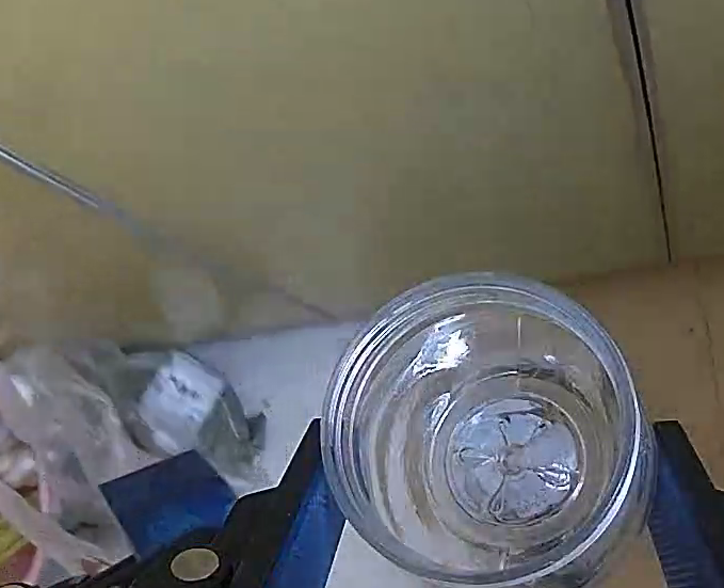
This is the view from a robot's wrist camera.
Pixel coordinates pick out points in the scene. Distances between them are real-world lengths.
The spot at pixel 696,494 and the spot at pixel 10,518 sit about 0.835 m from each other.
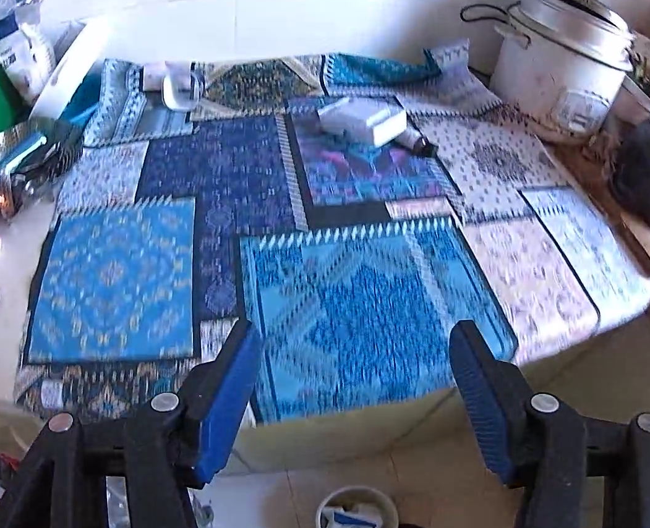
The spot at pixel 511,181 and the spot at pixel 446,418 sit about 0.478 m from each other.
